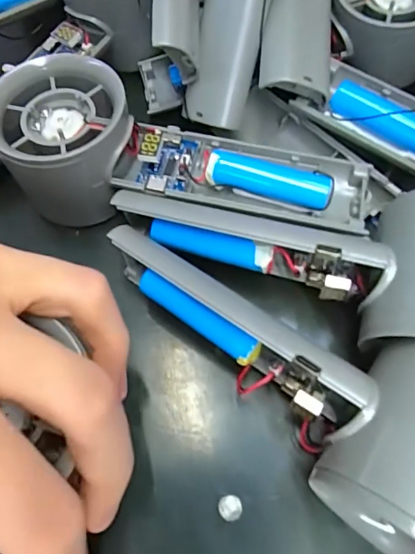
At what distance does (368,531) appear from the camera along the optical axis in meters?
0.163

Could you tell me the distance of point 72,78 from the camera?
7.18 inches

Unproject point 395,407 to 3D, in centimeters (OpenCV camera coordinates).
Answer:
(5.3, 3.6, 13.8)

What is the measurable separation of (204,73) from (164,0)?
36 mm

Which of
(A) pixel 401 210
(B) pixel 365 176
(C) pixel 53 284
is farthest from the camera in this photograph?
(B) pixel 365 176

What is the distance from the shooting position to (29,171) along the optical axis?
165 millimetres

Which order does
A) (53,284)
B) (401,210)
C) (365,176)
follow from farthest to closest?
(365,176)
(401,210)
(53,284)

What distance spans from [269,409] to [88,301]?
0.094 meters

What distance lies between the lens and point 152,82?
0.778 ft

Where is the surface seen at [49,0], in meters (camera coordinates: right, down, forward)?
(-0.088, -0.153, 0.226)

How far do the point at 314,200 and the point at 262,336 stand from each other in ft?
0.206

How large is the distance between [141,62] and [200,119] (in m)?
0.058

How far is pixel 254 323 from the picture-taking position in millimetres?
155

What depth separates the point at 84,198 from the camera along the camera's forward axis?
18.6cm

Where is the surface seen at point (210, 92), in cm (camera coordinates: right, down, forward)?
(0.1, -8.8, 20.2)

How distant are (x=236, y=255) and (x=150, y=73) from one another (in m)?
0.126

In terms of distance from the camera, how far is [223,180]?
0.604 ft

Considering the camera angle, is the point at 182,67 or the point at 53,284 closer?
the point at 53,284

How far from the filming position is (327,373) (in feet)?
0.477

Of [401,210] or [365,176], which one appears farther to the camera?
[365,176]

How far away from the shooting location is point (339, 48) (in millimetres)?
211
